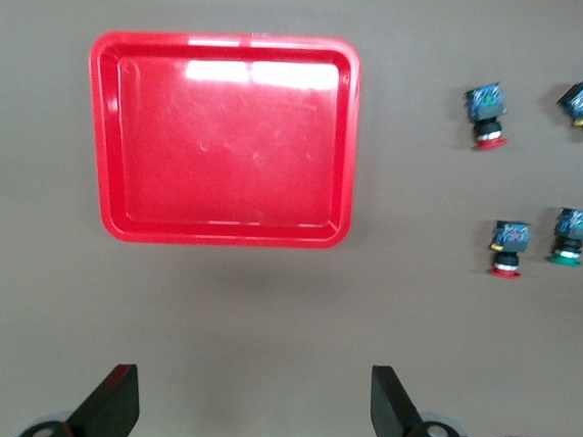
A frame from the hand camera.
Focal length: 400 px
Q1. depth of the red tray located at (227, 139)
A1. 52.3 centimeters.

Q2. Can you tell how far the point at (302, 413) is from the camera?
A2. 62.1 centimeters or so.

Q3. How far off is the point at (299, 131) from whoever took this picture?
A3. Approximately 52.3 centimeters.

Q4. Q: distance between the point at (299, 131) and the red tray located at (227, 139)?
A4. Roughly 9.6 centimeters in a straight line.

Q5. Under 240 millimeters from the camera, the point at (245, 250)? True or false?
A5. false

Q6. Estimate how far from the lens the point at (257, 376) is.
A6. I'd say 60.4 centimeters.

